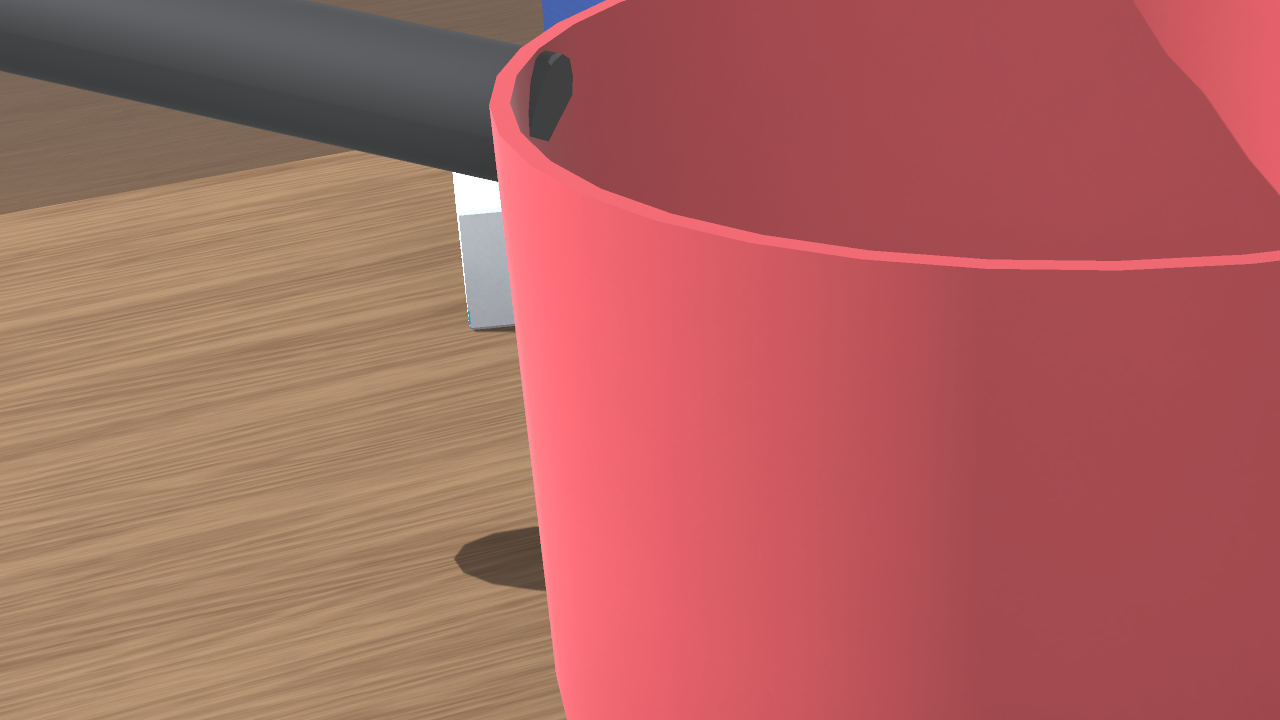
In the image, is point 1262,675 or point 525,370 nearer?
point 1262,675

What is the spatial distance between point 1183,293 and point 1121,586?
3.8 cm

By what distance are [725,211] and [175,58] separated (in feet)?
0.34

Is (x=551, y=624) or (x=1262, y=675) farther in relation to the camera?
(x=551, y=624)

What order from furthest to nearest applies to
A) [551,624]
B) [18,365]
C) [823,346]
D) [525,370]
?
[18,365]
[551,624]
[525,370]
[823,346]

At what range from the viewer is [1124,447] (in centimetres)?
27.7

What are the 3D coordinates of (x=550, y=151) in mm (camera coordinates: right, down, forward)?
(-14, -33, 374)

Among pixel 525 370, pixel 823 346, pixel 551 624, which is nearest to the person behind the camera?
pixel 823 346

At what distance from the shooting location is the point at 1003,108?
1.417ft

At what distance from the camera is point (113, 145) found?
147.80 inches

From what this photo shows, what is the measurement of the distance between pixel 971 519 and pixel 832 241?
0.16 metres

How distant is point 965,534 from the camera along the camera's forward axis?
286 millimetres

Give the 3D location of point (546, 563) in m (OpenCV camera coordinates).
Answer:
(-0.014, 0.031, 0.362)

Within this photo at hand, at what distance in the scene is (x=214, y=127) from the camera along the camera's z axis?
12.502 ft

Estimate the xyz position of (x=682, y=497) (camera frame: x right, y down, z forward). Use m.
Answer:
(0.005, 0.018, 0.307)

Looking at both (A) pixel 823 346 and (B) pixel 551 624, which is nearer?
(A) pixel 823 346

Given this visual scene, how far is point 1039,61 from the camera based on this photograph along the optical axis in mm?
429

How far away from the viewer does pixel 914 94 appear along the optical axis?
0.43 meters

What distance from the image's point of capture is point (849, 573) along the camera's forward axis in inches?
11.60

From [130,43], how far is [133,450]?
0.12 m

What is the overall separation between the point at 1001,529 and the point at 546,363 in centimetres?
7.5

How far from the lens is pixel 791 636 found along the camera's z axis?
0.30 m
